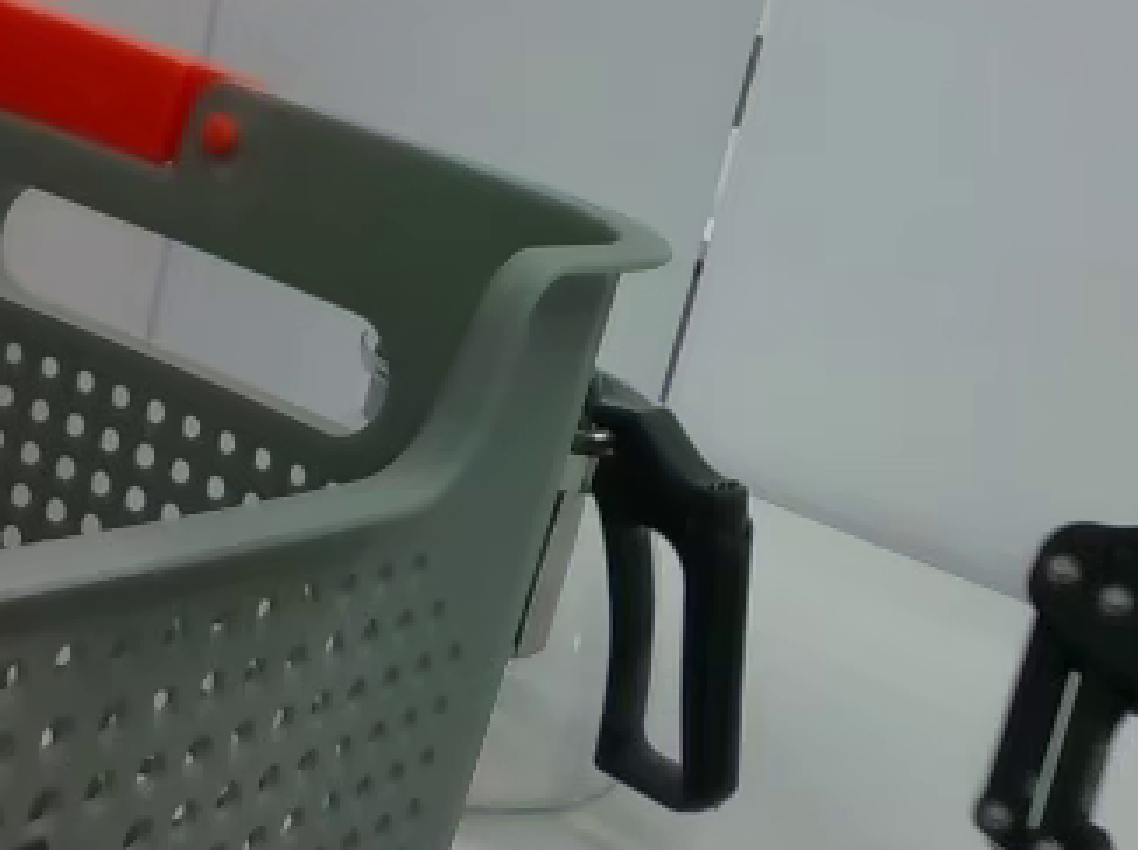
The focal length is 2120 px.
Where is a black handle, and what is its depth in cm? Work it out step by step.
Pixel: (656, 484)
Edge pixels: (669, 413), (677, 808)
Size in pixels = √((677 − 669)² + (808 − 413)²) = 395 px
Actual size ≈ 10.9 cm
Distance = focal length × actual size / size in pixels = 2120 × 10.9 / 395 = 58.5 cm
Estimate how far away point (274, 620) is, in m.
0.316
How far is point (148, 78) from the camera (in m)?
0.461
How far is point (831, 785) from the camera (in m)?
0.682
